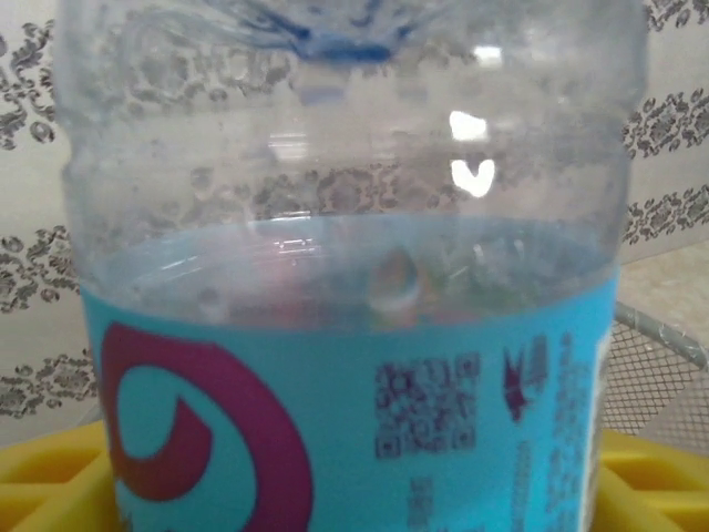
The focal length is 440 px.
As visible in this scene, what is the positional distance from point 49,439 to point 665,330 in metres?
0.201

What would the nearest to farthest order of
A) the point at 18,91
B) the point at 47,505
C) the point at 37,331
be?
the point at 47,505 → the point at 18,91 → the point at 37,331

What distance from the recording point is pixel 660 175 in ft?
1.679

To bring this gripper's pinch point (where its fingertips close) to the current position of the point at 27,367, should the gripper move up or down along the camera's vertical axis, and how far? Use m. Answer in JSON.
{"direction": "down", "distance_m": 0.058}

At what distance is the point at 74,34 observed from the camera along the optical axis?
0.271 m

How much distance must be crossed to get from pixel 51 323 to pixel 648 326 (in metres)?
0.441

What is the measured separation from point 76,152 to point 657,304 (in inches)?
25.16

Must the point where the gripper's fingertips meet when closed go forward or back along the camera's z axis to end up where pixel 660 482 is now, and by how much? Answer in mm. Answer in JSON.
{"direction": "back", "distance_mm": 20}

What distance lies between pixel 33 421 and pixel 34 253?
0.704ft

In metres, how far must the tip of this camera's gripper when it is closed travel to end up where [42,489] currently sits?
0.056

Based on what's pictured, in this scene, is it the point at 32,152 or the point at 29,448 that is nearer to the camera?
the point at 29,448

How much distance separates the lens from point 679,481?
0.232 feet

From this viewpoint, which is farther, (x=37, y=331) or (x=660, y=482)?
(x=37, y=331)

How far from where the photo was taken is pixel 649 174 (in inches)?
19.86

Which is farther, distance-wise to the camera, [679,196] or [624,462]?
[679,196]

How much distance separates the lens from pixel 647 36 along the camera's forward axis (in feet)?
1.281

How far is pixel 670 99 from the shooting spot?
0.443 m

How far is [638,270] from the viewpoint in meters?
0.586

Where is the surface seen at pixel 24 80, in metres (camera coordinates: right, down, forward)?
(-0.205, -0.121, 0.274)

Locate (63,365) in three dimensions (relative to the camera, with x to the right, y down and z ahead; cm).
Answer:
(-27.4, 9.2, 41.7)

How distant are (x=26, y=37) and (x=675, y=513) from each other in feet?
1.186

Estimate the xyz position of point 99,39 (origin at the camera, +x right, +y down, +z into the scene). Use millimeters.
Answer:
(-154, -143, 267)

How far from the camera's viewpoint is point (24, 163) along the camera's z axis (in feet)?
0.992

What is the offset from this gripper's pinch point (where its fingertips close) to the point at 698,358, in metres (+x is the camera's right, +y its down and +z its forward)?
(0.130, -0.001, 0.066)

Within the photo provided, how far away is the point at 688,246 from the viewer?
2.015ft

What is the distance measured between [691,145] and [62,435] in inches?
25.01

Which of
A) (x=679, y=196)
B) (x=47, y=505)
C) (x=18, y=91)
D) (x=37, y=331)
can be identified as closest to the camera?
(x=47, y=505)
